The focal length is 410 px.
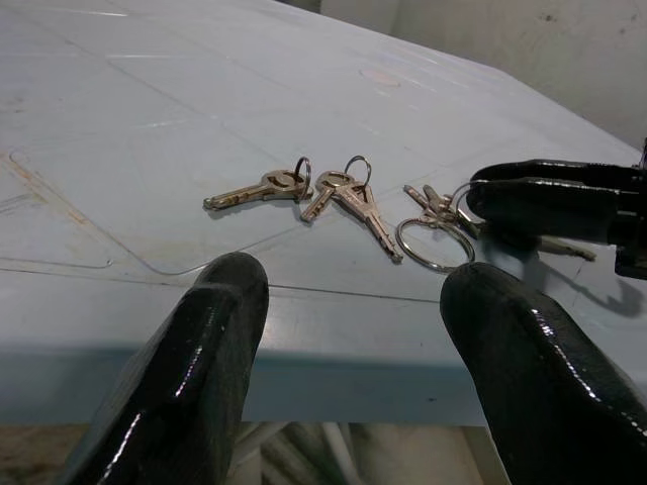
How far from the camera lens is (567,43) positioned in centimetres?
86.4

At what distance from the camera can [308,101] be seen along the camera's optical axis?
1.106ft

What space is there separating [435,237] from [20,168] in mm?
193

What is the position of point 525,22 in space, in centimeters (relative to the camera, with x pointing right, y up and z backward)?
(46.3, 51.4, -94.8)

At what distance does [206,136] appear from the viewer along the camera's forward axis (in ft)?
0.772

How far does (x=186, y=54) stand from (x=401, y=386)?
1.078ft

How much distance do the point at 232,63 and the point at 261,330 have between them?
0.329m

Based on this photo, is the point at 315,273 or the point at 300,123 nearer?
the point at 315,273

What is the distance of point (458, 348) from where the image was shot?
0.322ft

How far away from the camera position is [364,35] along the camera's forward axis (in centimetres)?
74.4

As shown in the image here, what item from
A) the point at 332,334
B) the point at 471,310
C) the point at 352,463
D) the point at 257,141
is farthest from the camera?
the point at 352,463

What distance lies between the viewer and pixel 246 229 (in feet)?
0.583

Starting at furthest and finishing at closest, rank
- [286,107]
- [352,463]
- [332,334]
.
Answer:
[352,463], [286,107], [332,334]

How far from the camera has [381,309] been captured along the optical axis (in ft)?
0.527

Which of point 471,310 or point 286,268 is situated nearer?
point 471,310

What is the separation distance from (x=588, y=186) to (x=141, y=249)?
0.219 meters

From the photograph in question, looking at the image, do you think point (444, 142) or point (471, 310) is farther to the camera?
point (444, 142)

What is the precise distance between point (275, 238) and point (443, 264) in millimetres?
82

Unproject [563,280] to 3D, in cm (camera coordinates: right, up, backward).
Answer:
(12.7, -2.1, -21.8)

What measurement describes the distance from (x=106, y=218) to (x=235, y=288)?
0.339ft

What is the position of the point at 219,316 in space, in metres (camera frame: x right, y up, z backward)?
(-0.019, -0.013, -0.071)

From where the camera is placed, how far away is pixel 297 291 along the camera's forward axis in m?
0.156

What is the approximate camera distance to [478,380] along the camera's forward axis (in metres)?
0.087
